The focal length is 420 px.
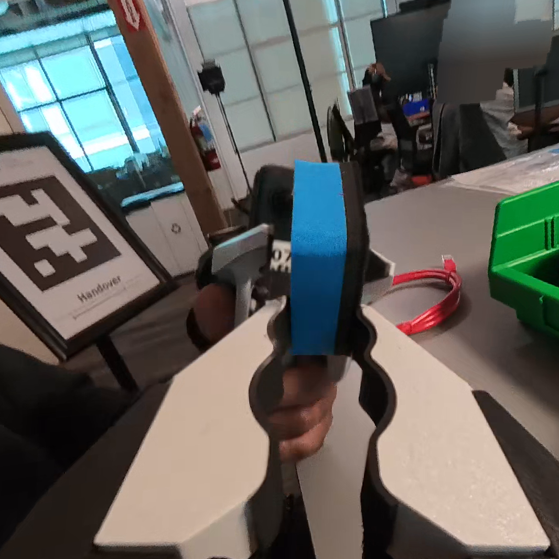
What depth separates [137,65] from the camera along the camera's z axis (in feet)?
9.682

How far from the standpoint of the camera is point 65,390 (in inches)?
14.79

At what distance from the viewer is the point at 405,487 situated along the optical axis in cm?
6.6

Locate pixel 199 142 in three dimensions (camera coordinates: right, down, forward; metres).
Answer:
(-0.509, -0.878, 3.144)

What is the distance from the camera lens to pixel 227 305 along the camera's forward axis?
24.5 cm

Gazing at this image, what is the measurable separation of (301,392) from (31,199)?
603 mm

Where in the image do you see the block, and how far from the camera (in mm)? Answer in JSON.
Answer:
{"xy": [316, 265], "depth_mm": 121}

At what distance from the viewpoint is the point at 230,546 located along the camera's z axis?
64 millimetres

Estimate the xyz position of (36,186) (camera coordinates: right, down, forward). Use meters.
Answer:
(-0.344, -0.123, 0.692)

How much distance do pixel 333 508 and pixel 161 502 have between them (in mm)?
190

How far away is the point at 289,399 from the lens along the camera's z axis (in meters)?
0.219

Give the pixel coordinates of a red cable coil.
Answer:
(437, 294)

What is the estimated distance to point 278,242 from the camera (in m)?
0.291

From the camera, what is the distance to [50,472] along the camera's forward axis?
315mm
